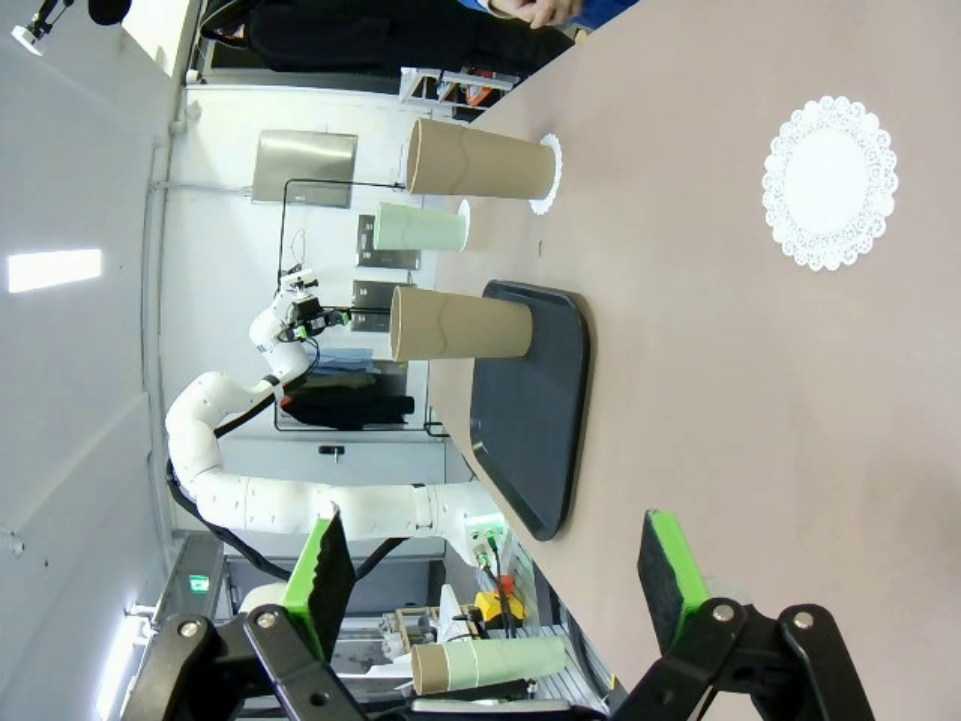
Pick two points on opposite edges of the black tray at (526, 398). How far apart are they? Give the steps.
Physical size ≈ 26.2 cm
Edge pixels: (514, 509), (541, 287)
Size in the image = sqrt((541 - 514)^2 + (509 - 287)^2) = 224 px
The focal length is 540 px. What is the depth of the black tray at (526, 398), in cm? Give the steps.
Depth = focal length * physical size / size in the image = 540 * 26.2 / 224 = 63.2 cm
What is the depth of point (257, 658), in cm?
8.6
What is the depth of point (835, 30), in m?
0.209
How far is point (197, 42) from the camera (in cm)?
330.3
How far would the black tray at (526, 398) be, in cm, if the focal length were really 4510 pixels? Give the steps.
Depth = focal length * physical size / size in the image = 4510 * 26.2 / 224 = 527.5 cm
